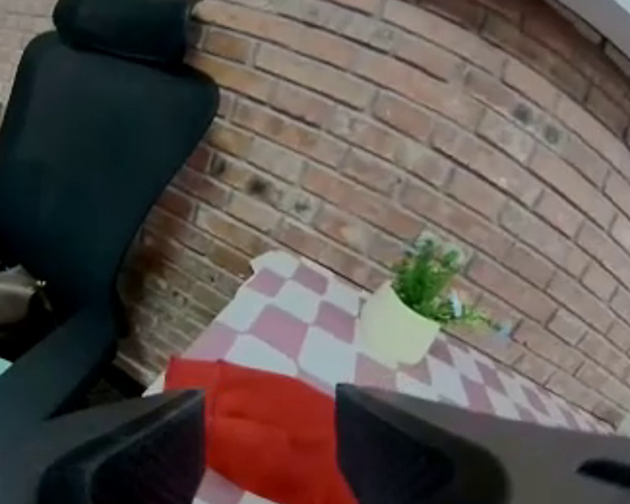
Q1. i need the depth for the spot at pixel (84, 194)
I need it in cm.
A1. 43cm

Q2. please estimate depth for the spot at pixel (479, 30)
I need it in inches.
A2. 17in

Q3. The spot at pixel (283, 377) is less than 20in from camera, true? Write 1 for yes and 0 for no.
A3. 1

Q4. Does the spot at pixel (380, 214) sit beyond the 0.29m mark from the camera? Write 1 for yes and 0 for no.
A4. 1

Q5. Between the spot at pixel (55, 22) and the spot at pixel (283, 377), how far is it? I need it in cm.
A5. 79cm

